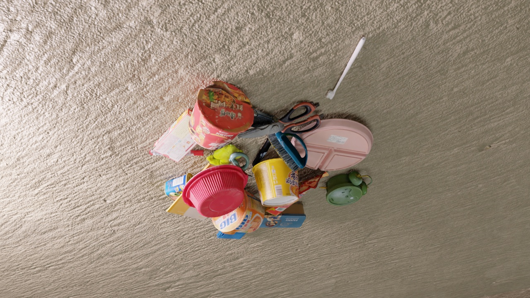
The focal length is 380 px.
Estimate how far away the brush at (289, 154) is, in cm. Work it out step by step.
Edges: (278, 131), (303, 167)
Physical size parallel to the image plane ≈ 11.7 cm
Apparent size = √((303 - 278)² + (167 - 131)²) = 44 px
Distance = focal length · physical size / apparent size = 380 · 11.7 / 44 = 101.0 cm
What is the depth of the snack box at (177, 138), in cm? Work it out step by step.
Edges: (191, 111), (154, 150)
Physical size parallel to the image plane ≈ 14.0 cm
Apparent size = √((191 - 154)² + (150 - 111)²) = 54 px
Distance = focal length · physical size / apparent size = 380 · 14.0 / 54 = 98.5 cm
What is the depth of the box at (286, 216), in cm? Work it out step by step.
Edges: (260, 227), (304, 212)
Physical size parallel to the image plane ≈ 16.1 cm
Apparent size = √((304 - 260)² + (227 - 212)²) = 46 px
Distance = focal length · physical size / apparent size = 380 · 16.1 / 46 = 133.0 cm
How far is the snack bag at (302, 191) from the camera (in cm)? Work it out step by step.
Edges: (269, 214), (327, 172)
Physical size parallel to the image plane ≈ 22.3 cm
Apparent size = √((327 - 269)² + (214 - 172)²) = 72 px
Distance = focal length · physical size / apparent size = 380 · 22.3 / 72 = 117.7 cm
